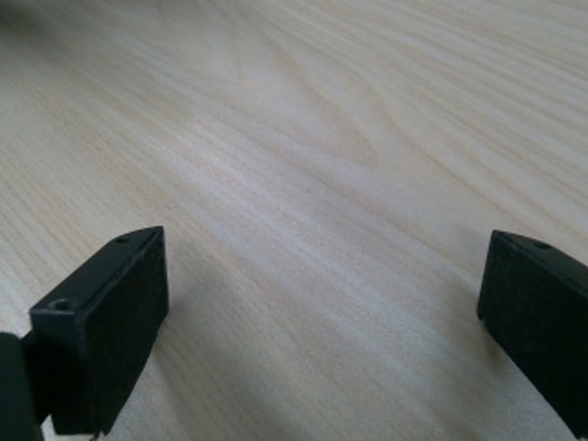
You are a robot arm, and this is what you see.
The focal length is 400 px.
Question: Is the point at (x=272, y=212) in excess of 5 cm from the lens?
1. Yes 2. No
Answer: 1

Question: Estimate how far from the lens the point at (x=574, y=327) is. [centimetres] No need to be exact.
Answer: 7 cm

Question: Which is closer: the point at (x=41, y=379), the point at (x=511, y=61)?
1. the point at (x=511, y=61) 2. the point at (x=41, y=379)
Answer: 2

